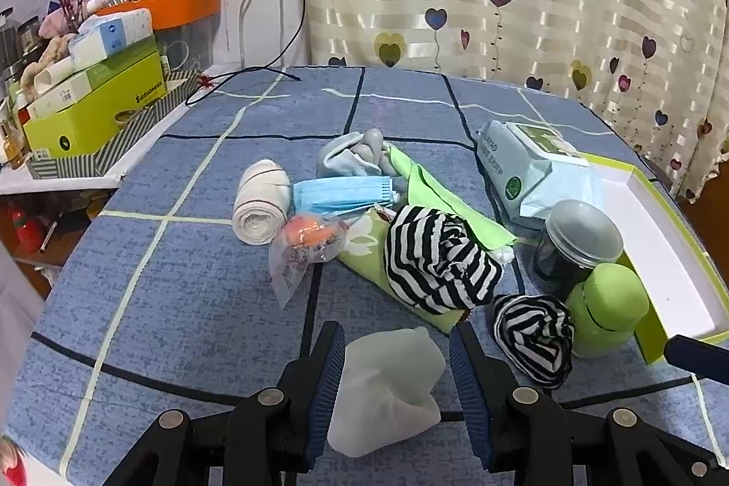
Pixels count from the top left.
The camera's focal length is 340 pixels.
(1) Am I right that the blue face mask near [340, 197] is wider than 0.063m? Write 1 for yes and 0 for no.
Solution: 0
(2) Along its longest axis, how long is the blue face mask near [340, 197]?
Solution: 0.086m end to end.
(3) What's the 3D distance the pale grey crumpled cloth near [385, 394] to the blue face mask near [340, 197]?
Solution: That's roughly 0.165m.
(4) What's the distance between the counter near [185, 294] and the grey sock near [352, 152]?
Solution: Straight line: 0.178m.
